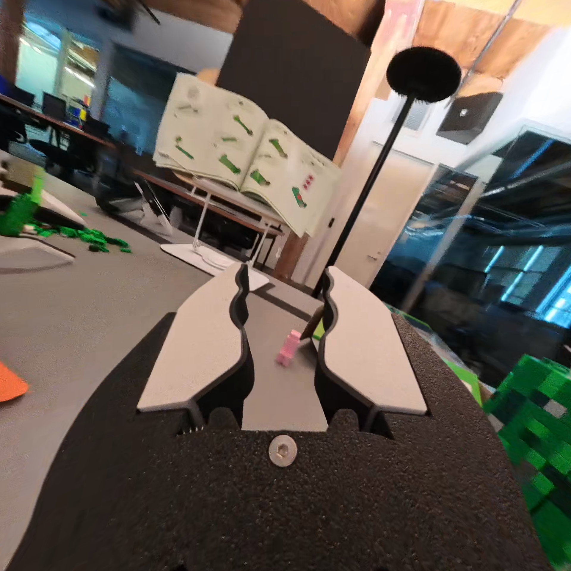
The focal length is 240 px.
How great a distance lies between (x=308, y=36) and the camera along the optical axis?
0.52 m

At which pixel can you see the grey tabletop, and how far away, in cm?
[77, 309], 23.7 cm

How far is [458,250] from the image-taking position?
3.92m

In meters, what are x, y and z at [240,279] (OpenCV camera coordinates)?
(-0.021, -0.003, 0.112)

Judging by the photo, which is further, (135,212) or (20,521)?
(135,212)

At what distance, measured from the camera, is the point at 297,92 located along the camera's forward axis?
20.42 inches

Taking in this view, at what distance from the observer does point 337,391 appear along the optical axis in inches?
2.70

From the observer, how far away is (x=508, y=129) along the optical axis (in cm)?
218.9

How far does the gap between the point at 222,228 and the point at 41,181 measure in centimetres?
181.8

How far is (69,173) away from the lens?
262.6 cm

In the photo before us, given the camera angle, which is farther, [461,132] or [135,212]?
[461,132]

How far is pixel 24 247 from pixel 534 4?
353.7cm

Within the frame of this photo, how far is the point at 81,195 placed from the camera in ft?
2.03

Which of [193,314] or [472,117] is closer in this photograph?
[193,314]

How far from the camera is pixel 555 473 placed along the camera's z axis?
5.39 inches

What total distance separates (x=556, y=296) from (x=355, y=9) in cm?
454.8

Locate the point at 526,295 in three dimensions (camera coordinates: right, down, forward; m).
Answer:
(3.647, 0.146, 3.620)

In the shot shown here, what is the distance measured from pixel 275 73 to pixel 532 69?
3342 mm
